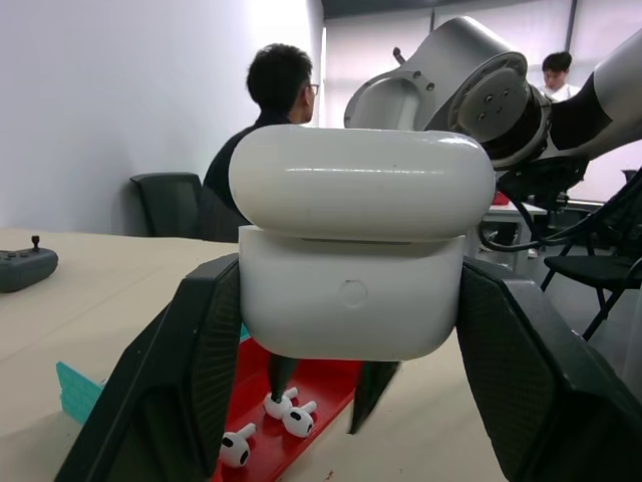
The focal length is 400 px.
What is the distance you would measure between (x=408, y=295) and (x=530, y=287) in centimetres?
2.3

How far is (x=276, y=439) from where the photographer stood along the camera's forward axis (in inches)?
10.34

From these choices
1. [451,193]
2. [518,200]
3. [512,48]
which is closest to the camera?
[451,193]

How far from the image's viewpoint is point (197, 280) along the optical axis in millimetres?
80

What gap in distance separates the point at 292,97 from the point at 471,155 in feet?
3.459

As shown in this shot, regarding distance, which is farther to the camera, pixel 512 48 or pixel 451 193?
pixel 512 48

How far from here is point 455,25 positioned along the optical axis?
227 millimetres

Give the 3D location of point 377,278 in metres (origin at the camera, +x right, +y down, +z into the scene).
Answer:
(0.012, 0.007, 0.084)

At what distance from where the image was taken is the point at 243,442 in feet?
0.784

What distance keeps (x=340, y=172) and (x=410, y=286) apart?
0.028 metres

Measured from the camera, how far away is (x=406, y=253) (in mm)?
85

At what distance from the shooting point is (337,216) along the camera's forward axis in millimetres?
78

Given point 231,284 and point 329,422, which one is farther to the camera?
point 329,422

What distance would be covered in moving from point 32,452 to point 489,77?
361mm

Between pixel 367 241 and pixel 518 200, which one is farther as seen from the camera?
pixel 518 200

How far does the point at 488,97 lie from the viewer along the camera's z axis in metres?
0.234

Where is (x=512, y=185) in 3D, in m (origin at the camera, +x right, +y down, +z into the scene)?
(0.154, -0.047, 0.317)

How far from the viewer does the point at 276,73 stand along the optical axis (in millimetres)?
1035

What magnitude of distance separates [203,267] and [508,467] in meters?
0.072

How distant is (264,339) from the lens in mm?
90

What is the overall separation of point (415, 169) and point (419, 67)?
0.185 meters

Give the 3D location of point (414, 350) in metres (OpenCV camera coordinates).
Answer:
(0.021, 0.024, 0.087)

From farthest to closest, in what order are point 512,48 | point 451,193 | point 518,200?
point 518,200
point 512,48
point 451,193
